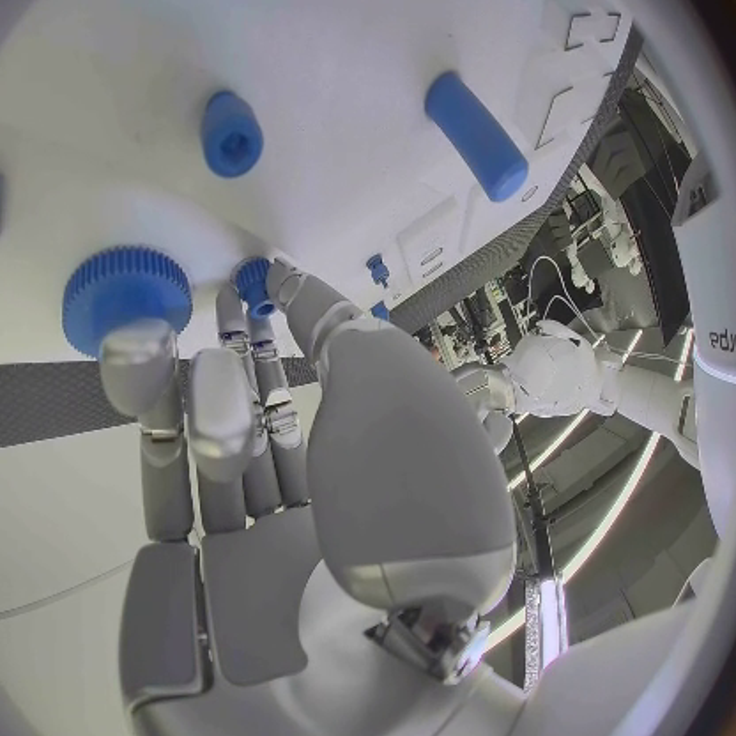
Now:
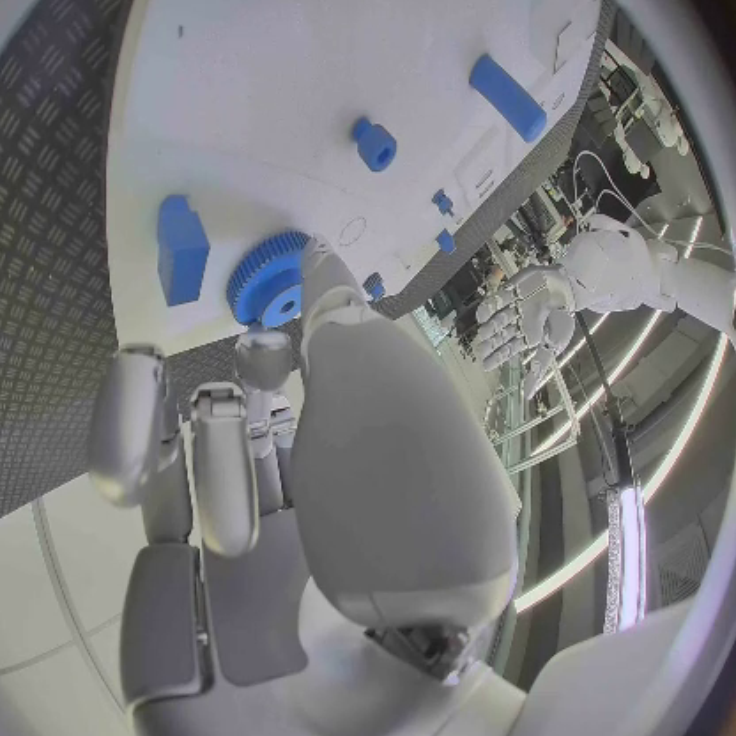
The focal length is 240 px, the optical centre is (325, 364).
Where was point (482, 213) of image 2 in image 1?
[424, 295]
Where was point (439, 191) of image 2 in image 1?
[376, 256]
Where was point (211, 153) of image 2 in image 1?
[22, 121]
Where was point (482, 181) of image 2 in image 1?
[429, 258]
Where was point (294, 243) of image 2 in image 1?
[144, 268]
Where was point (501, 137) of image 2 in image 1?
[459, 212]
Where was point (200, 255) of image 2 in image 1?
moved
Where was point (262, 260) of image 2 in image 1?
[94, 282]
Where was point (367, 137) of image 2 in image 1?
[218, 116]
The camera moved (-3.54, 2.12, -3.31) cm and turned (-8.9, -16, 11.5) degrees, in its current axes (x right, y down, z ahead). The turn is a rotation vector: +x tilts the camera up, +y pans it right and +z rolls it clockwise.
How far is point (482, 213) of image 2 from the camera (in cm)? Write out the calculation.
In image 1: (424, 295)
Lens distortion: too large to triangulate
Depth by eye ~ 32.3 cm
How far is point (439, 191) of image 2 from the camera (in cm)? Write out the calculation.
In image 1: (376, 256)
Lens distortion: too large to triangulate
Depth by eye ~ 17.7 cm
